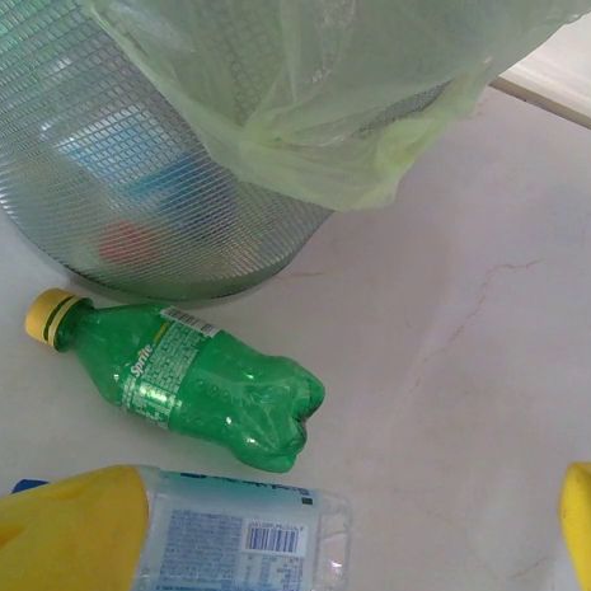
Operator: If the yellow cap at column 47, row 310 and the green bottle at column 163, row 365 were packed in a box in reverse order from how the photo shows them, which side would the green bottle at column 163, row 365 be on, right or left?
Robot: left
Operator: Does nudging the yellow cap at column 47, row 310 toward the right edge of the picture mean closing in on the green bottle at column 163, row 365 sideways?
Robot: yes
